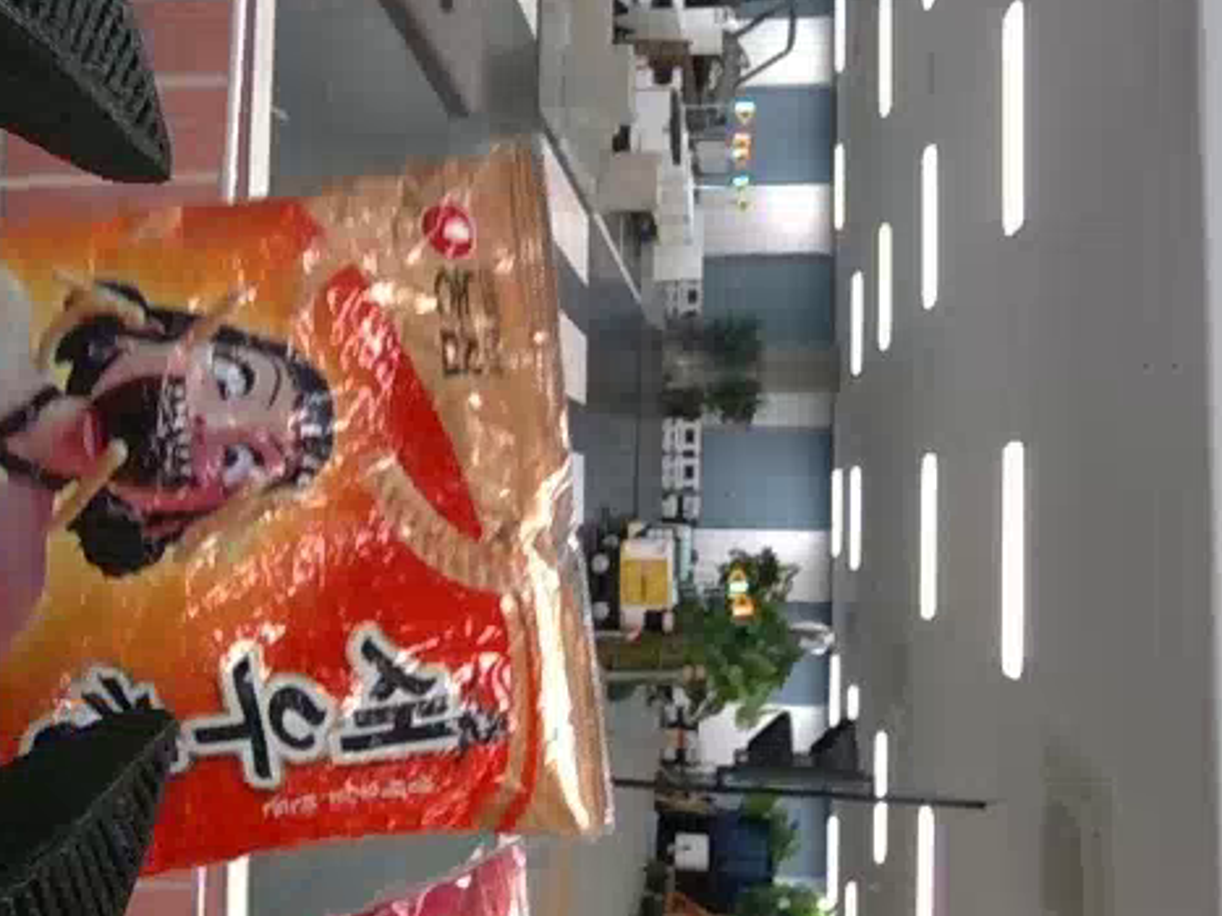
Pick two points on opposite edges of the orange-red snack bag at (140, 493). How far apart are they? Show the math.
Actual span ~ 13.9 cm
Endpoints: (116, 221), (175, 865)
Apparent span = sqrt((175 - 116)**2 + (865 - 221)**2) = 647 px
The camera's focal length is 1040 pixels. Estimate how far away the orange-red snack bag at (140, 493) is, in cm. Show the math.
Depth = focal length * actual span / apparent span = 1040 * 13.9 / 647 = 22.3 cm
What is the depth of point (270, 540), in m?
0.22
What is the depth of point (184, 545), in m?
0.21
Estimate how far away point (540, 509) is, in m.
0.24
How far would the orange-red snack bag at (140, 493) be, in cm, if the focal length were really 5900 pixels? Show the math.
Depth = focal length * actual span / apparent span = 5900 * 13.9 / 647 = 126.8 cm
